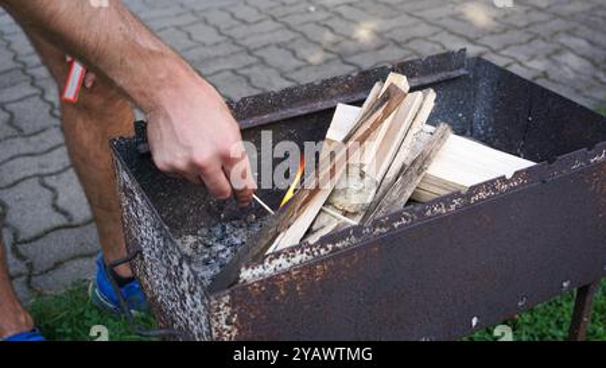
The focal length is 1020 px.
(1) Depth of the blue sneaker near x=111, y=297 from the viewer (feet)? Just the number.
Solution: 6.3
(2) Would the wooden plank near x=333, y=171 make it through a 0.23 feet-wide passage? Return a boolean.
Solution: true
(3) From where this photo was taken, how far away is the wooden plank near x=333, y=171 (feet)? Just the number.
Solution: 5.1
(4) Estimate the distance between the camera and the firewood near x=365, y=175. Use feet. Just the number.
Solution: 5.1
